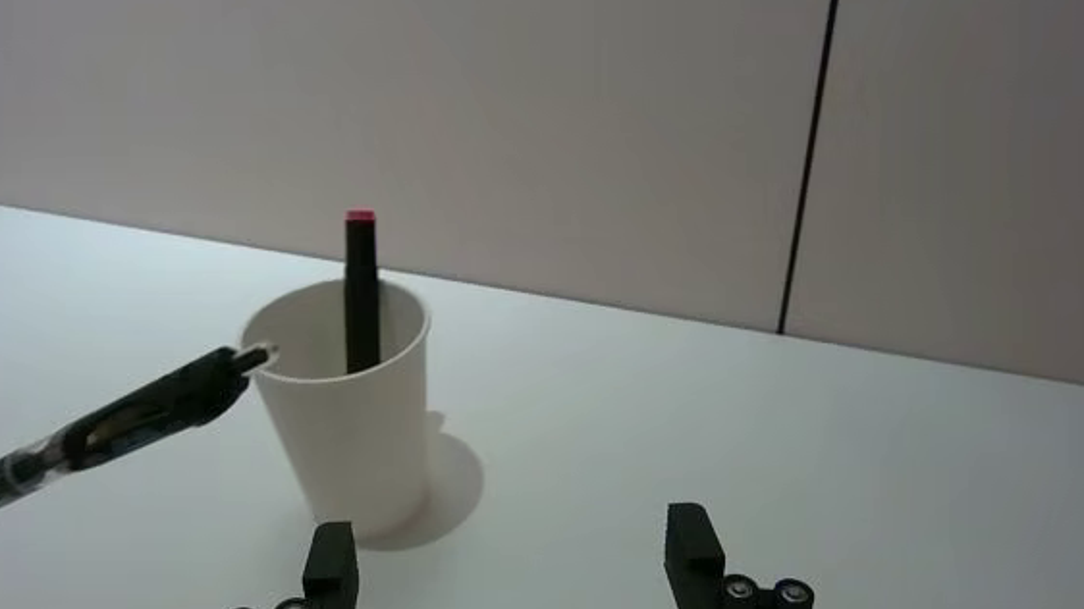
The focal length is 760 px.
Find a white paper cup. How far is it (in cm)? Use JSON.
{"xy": [350, 428], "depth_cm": 32.5}
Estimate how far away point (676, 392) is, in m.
0.450
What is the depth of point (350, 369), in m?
0.367
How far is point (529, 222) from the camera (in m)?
0.531
